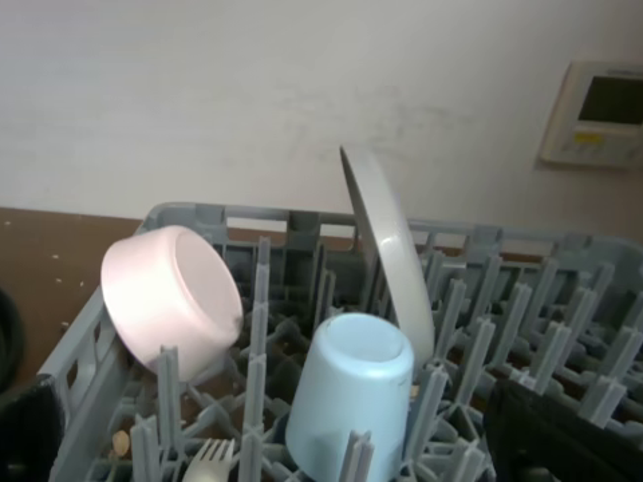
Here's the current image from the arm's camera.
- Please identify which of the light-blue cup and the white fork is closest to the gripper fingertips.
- The light-blue cup.
